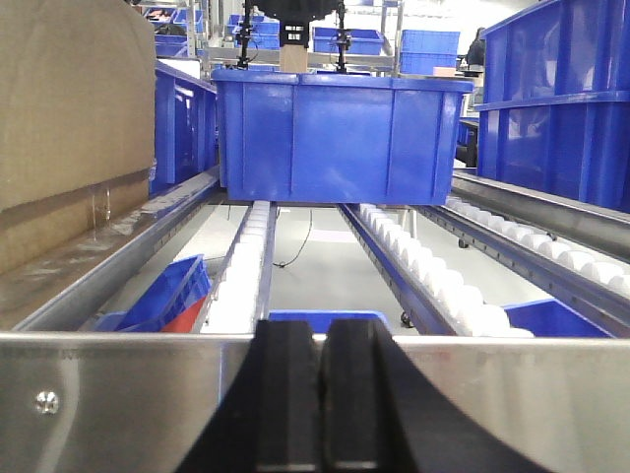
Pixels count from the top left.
Let me know whether the blue bin at (340, 132) exceeds 270 mm in width.
No

How big is the blue bin at (340, 132) along its longest side? Reply in plain English.
The real-world length of the blue bin at (340, 132) comes to approximately 336 mm.

Which lies at a shorter distance from the camera: the rail at (128, 404) or the carton at (64, 128)? Reply in plain English.
Checking the rail at (128, 404) against the carton at (64, 128), the one with less depth is the rail.

